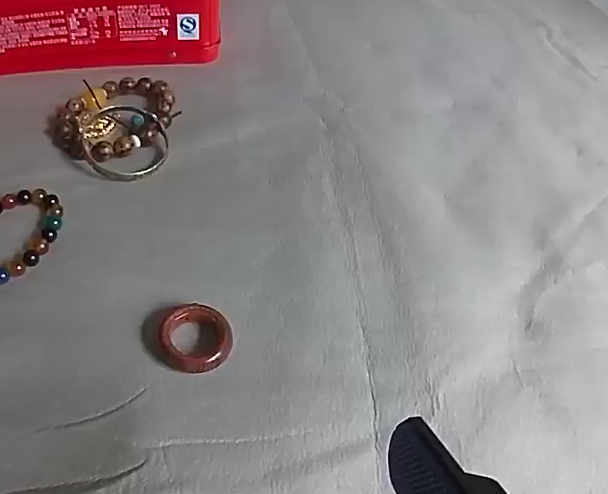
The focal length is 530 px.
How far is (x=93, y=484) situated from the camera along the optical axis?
0.510 feet

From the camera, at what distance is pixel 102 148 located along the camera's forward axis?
0.27 meters

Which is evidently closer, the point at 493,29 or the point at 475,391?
the point at 475,391

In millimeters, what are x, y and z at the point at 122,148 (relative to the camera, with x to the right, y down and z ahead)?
(-98, -55, 272)

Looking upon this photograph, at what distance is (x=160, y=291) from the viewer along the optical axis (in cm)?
21.6

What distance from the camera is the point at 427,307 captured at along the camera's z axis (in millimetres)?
234

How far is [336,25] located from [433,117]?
14.9 centimetres

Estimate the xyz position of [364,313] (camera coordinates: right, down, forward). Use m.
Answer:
(0.027, 0.028, 0.226)

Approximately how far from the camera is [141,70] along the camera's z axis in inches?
13.64

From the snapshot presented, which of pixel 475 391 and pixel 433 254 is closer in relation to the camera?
pixel 475 391

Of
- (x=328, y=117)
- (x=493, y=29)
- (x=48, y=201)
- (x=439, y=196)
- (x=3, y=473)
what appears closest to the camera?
(x=3, y=473)

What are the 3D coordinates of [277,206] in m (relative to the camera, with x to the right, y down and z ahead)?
(-0.013, -0.020, 0.263)

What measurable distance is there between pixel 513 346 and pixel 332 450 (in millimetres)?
103

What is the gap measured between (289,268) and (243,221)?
3.5 cm

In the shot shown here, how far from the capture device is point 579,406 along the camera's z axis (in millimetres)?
211

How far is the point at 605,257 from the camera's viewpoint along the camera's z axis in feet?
0.93

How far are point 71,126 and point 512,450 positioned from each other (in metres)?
0.28

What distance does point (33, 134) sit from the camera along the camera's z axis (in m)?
0.28

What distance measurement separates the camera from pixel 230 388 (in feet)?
0.63

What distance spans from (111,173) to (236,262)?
3.44 inches

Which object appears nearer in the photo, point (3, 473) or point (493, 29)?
point (3, 473)

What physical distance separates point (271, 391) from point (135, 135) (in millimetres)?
168

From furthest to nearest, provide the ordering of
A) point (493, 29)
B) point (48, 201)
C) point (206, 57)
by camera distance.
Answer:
point (493, 29), point (206, 57), point (48, 201)
